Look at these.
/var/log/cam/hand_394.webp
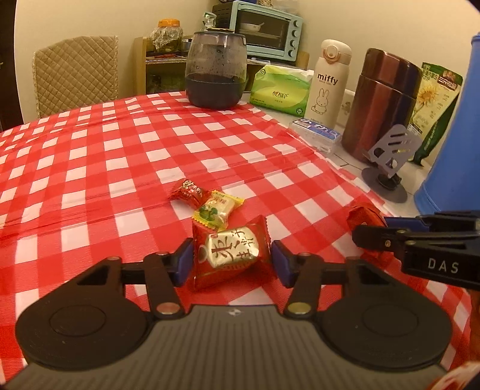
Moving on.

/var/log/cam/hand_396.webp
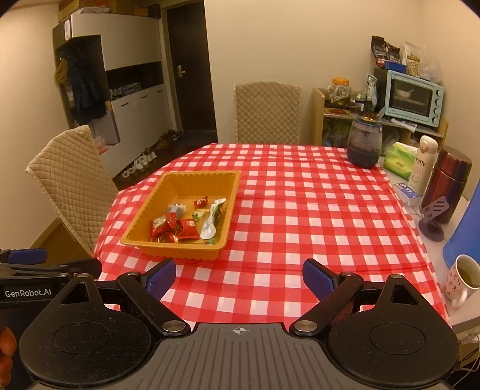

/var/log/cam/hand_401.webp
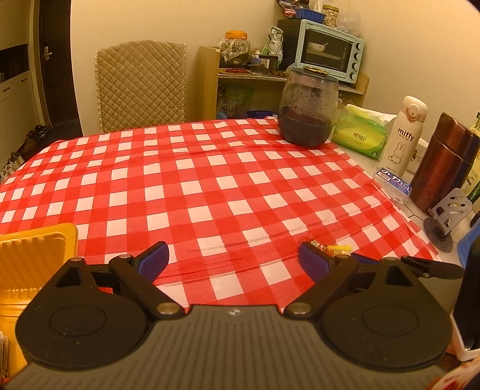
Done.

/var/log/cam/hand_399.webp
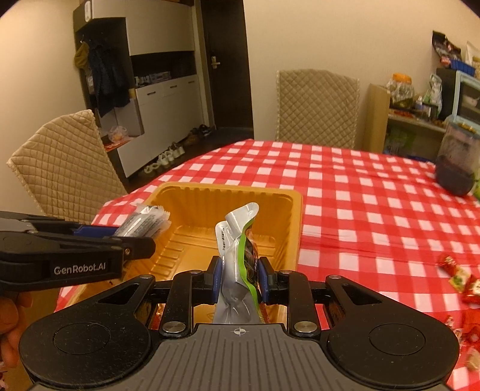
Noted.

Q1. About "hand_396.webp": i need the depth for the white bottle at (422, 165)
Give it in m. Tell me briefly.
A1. Somewhere near 0.503 metres.

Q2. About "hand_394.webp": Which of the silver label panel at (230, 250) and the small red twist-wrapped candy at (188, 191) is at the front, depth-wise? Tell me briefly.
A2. the silver label panel

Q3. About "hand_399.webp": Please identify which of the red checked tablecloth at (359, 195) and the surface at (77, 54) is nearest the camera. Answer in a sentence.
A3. The red checked tablecloth at (359, 195) is nearer the lens.

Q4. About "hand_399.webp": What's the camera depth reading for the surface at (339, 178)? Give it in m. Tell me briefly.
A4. 0.437 metres from the camera.

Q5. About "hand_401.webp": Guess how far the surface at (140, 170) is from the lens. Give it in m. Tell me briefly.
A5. Depth: 0.349 metres.

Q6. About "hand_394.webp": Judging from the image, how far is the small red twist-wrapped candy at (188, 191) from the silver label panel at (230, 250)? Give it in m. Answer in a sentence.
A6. I get 0.085 metres.

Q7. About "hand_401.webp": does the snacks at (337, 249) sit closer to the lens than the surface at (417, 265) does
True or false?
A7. false

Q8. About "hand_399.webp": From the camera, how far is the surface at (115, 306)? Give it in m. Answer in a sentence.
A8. It's 0.061 metres away.

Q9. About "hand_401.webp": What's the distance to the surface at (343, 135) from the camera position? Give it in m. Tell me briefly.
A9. About 0.502 metres from the camera.

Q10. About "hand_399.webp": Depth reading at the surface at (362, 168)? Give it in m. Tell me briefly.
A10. Depth: 0.478 metres.

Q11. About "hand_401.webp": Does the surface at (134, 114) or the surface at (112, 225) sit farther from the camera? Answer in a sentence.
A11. I think the surface at (134, 114).

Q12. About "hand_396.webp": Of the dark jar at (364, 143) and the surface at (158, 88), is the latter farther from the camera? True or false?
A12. true

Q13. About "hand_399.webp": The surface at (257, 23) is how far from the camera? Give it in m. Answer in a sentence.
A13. I'd estimate 1.029 metres.

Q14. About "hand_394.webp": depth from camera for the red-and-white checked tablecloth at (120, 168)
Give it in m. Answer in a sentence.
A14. It's roughly 0.244 metres from the lens.

